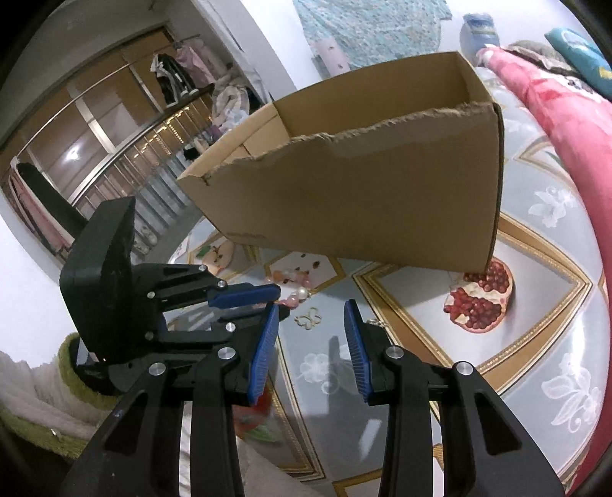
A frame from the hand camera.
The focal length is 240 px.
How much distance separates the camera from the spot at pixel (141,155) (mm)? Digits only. 1850
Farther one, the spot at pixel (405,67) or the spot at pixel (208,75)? spot at pixel (208,75)
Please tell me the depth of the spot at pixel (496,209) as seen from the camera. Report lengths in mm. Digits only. 86
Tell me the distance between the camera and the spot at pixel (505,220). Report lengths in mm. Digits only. 136
